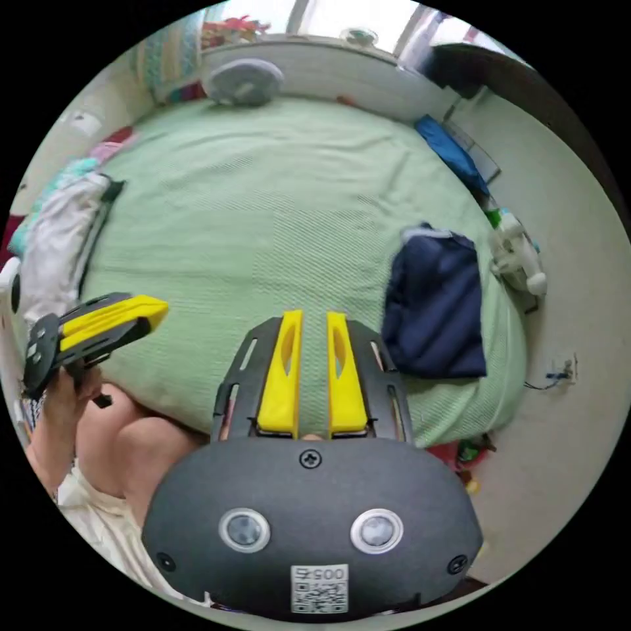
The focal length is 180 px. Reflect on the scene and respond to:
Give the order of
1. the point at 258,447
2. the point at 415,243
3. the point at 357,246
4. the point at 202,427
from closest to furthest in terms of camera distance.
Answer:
the point at 258,447 < the point at 202,427 < the point at 415,243 < the point at 357,246

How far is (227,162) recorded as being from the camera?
355 mm

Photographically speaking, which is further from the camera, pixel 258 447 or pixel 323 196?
pixel 323 196

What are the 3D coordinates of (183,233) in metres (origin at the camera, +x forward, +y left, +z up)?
(0.291, 0.270, 0.172)

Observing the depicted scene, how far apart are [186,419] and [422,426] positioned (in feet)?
1.39

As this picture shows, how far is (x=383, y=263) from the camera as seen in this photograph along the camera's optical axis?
0.33m

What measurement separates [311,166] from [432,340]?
0.49m

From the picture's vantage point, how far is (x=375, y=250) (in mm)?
335

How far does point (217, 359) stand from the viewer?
0.804 feet

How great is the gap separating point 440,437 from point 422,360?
212 mm

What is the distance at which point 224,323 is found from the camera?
0.26 meters

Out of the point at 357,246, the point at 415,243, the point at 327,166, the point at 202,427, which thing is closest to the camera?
the point at 202,427

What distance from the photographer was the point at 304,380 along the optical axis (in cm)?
25.2

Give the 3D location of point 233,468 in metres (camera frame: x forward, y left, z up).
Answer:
(0.040, 0.025, -0.045)

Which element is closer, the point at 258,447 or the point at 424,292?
the point at 258,447

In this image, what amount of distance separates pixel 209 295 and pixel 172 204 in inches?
11.59

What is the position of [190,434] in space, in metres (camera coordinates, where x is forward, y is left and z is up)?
(0.243, 0.226, -0.208)

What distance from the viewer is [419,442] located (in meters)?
0.29

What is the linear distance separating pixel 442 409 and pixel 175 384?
481mm

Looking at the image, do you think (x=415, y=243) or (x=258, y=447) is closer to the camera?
(x=258, y=447)

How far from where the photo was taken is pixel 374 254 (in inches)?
13.07

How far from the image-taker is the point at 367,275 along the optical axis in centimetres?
31.8

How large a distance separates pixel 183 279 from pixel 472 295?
57.4 centimetres
